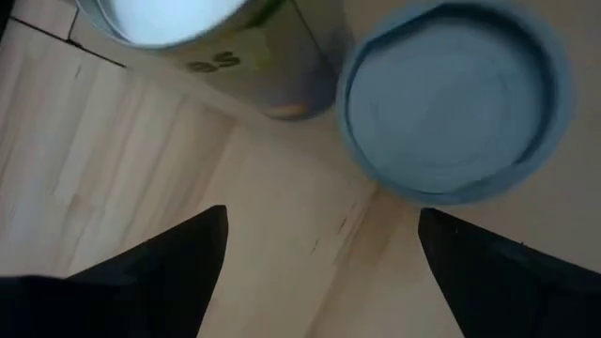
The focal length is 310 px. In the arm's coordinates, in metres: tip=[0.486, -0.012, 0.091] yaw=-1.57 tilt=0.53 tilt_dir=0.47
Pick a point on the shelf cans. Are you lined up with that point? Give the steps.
Shelf cans: pixel (455, 98)
Where the gripper would land: (355, 217)
Gap right in the image ≈ 0.041 m
Gap up in the image ≈ 0.038 m
Image right, in the arm's axes = (cos(yaw), sin(yaw)) = (cos(-1.57), sin(-1.57)) = (0.001, -1.000)
Image up, in the arm's axes = (-sin(yaw), cos(yaw)) = (1.000, 0.001)
Move = gap right × image right + gap up × image up = 0.041 × (0.001, -1.000) + 0.038 × (1.000, 0.001) = (0.038, -0.041) m
Goal = tip + move = (0.486, -0.012) + (0.038, -0.041) = (0.524, -0.053) m
Distance to move = √(0.038² + (-0.041)²) = 0.056 m
Lined up (within 0.02 m)? 0.056 ≥ 0.02, so no
